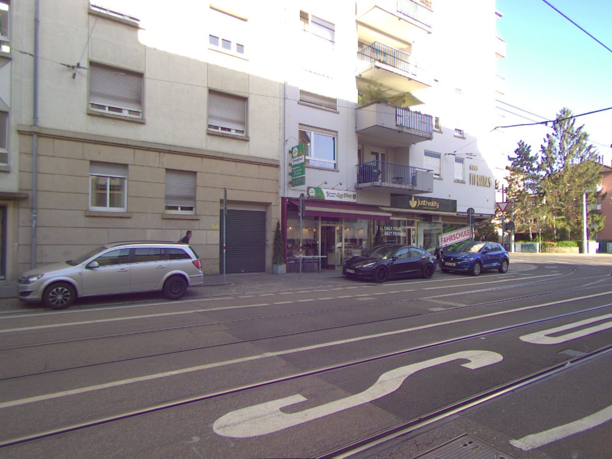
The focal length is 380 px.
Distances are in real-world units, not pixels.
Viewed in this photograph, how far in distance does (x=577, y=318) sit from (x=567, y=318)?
0.16 metres

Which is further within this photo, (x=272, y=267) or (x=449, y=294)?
(x=272, y=267)

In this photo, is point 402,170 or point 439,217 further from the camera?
point 439,217

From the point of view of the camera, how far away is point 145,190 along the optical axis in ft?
44.0

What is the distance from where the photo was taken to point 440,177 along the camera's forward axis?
23289 mm

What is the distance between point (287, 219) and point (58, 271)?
1054 centimetres

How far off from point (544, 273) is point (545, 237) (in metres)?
58.9

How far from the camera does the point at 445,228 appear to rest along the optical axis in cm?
2913

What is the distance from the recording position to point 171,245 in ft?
33.9

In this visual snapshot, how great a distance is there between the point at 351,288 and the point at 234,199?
662cm

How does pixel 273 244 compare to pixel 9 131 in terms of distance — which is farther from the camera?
pixel 273 244

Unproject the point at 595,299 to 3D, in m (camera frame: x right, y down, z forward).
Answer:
(7.11, 1.65, 9.45)

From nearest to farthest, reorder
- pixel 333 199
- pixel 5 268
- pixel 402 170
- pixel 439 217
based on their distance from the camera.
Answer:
pixel 5 268
pixel 333 199
pixel 402 170
pixel 439 217

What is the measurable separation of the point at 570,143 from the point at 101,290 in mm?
63057

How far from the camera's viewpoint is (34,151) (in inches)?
452

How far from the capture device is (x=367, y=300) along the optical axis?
9.21 meters

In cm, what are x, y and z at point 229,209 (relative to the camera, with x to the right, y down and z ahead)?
(-319, -81, 1566)

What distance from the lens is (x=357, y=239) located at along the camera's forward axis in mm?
21089

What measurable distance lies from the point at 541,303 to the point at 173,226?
38.4 ft

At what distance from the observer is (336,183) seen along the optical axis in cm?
1860

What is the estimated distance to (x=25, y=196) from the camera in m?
11.4

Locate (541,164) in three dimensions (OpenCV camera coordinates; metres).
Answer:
(33.97, -8.98, 55.36)

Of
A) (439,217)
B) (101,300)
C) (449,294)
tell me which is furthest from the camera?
(439,217)
